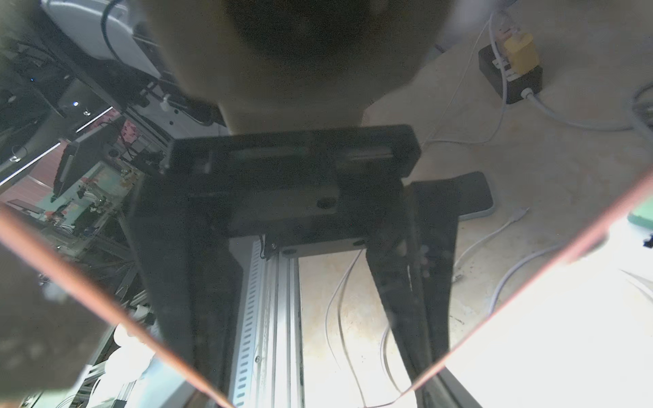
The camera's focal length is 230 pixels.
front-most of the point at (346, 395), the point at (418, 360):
the point at (418, 360)
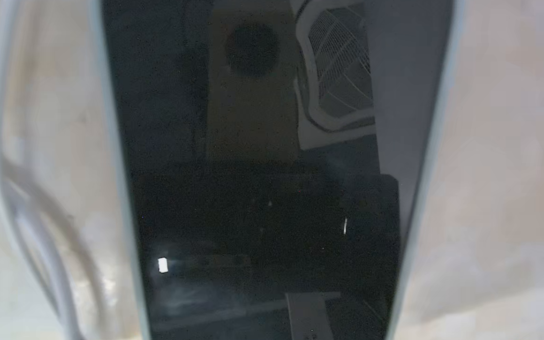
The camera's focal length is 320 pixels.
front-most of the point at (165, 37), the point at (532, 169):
the point at (165, 37)
